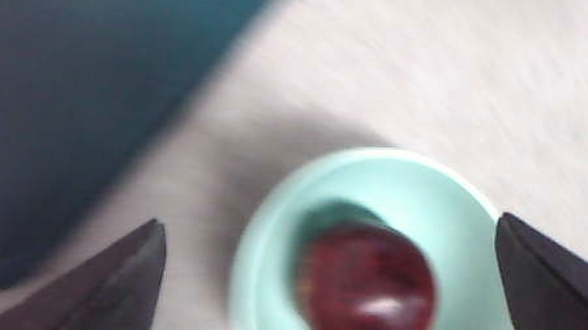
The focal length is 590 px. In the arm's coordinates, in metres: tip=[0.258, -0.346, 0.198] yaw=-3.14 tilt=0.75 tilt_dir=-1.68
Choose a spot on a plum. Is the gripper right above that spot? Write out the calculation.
Plum: pixel (365, 292)
Going straight down, the gripper lands at: (306, 282)
Gap right in the image ~ 0.023 m
Gap up in the image ~ -0.004 m
Image right, in the arm's axes = (cos(yaw), sin(yaw)) = (cos(-3.14), sin(-3.14)) = (-1.000, -0.002)
Image up, in the arm's axes = (-sin(yaw), cos(yaw)) = (0.002, -1.000)
Move = gap right * image right + gap up * image up = 0.023 * (-1.000, -0.002) + (-0.004) * (0.002, -1.000) = (-0.023, 0.004) m
Target = tip + move = (0.258, -0.346) + (-0.023, 0.004) = (0.235, -0.342) m
Distance to move = sqrt((-0.023)**2 + 0.004**2) = 0.023 m
Lined up (within 0.02 m)? 0.023 >= 0.02, so no
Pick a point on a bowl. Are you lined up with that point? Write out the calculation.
Bowl: pixel (460, 214)
Going straight down, the gripper lands at: (306, 282)
Gap right in the image ~ 0.070 m
Gap up in the image ~ 0.031 m
Image right, in the arm's axes = (cos(yaw), sin(yaw)) = (cos(-3.14), sin(-3.14)) = (-1.000, -0.002)
Image up, in the arm's axes = (-sin(yaw), cos(yaw)) = (0.002, -1.000)
Move = gap right * image right + gap up * image up = 0.070 * (-1.000, -0.002) + 0.031 * (0.002, -1.000) = (-0.070, -0.031) m
Target = tip + move = (0.258, -0.346) + (-0.070, -0.031) = (0.188, -0.377) m
Distance to move = sqrt((-0.070)**2 + (-0.031)**2) = 0.077 m
Lined up (within 0.02 m)? 0.077 >= 0.02, so no
